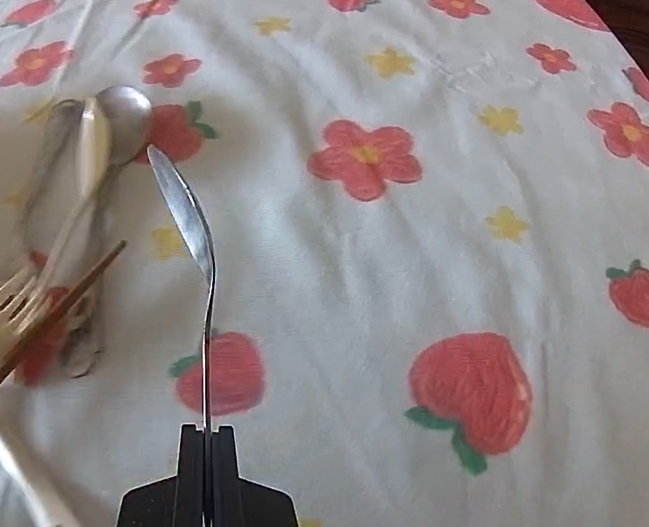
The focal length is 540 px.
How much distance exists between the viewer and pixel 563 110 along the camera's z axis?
28.9 centimetres

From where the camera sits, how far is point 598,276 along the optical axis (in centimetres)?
22.5

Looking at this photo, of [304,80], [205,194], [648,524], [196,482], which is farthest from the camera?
[304,80]

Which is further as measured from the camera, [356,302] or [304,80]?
[304,80]

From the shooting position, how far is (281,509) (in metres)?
0.090

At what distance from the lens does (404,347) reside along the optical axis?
0.671ft

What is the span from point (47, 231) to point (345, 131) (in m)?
0.157

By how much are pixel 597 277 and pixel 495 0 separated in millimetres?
244

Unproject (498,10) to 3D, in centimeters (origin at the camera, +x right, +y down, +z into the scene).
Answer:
(13.5, -18.3, 35.3)

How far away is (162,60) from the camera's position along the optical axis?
0.313m

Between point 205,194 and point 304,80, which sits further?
point 304,80

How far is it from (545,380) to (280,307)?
0.363ft

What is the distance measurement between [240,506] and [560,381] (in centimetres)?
15.4

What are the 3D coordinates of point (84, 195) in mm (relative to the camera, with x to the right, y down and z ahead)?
(-114, -34, 241)

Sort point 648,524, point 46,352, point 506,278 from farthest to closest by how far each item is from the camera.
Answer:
point 506,278 > point 46,352 > point 648,524

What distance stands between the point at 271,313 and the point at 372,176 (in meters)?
0.086

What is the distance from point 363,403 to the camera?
0.192m

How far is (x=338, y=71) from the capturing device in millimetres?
302

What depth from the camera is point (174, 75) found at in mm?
303

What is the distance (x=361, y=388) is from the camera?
0.195 metres

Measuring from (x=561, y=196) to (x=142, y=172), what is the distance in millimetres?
209

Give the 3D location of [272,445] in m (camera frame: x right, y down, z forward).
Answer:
(-0.017, 0.064, 0.182)
